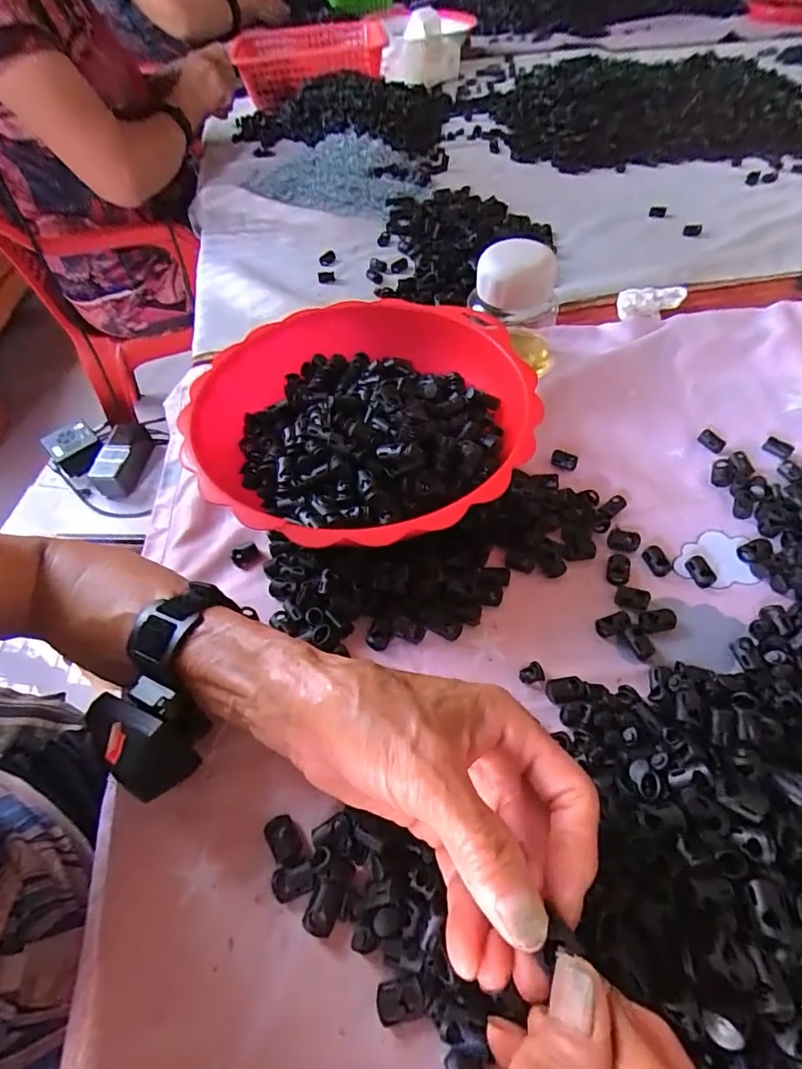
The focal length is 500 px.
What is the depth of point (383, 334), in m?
0.339
